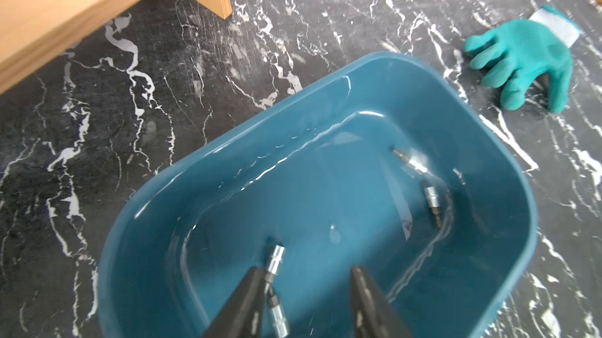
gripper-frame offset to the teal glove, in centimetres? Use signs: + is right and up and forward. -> 27.1, 7.2, 24.8
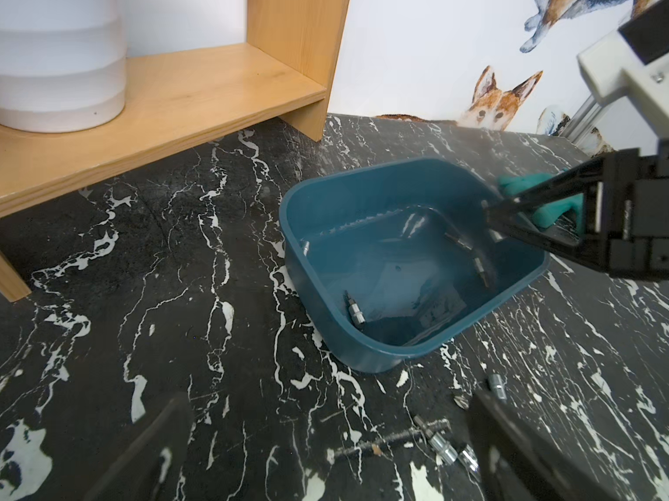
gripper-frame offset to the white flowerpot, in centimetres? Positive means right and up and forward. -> -17.5, 10.6, 13.7
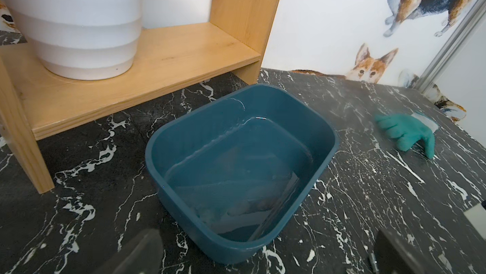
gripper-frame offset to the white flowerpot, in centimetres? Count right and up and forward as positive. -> -17.2, 6.9, 15.5
